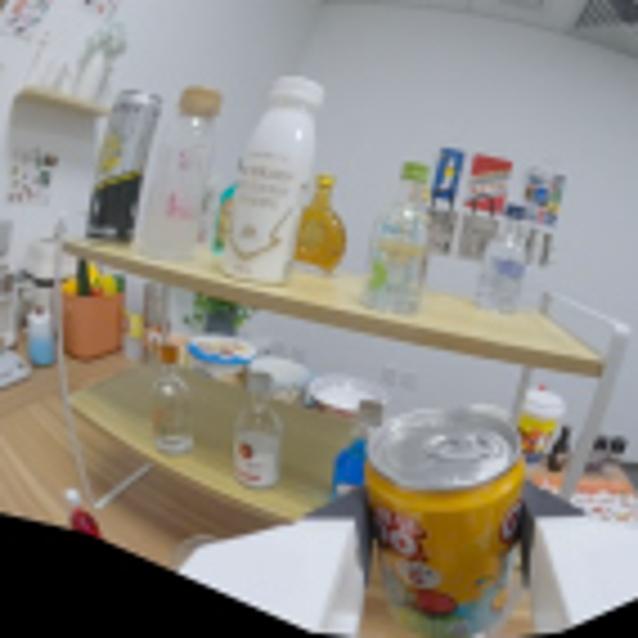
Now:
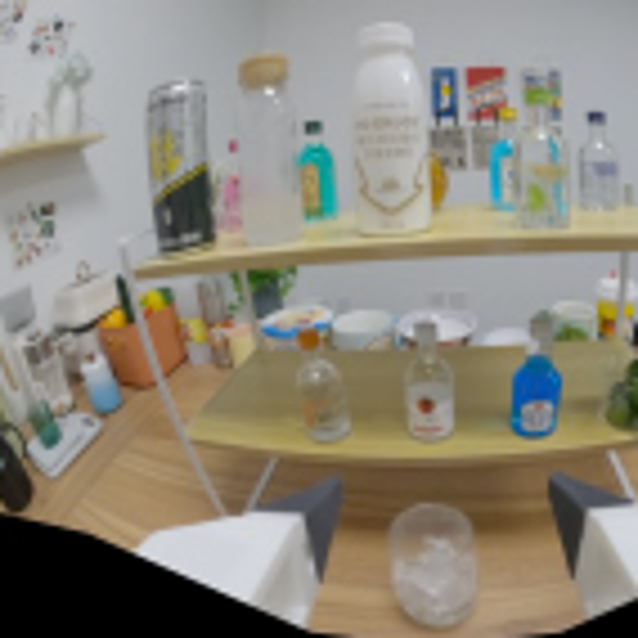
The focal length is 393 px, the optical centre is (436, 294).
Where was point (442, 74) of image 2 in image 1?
[451, 155]
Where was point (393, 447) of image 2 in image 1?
[216, 479]
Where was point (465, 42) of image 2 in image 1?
[481, 129]
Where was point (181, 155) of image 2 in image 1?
[121, 157]
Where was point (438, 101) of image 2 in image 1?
[439, 181]
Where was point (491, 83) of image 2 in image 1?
[496, 175]
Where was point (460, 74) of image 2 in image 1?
[468, 159]
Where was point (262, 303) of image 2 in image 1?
[215, 326]
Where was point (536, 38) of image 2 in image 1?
[551, 140]
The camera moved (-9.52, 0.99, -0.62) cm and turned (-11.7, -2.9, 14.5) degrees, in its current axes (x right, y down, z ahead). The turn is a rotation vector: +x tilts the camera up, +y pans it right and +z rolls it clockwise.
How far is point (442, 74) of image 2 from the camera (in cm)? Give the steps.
Same point in image 1: (451, 155)
Lens distortion: too large to triangulate
Depth: about 178.3 cm
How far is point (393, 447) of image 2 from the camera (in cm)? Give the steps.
Same point in image 1: (216, 479)
Lens distortion: too large to triangulate
Depth: about 30.4 cm
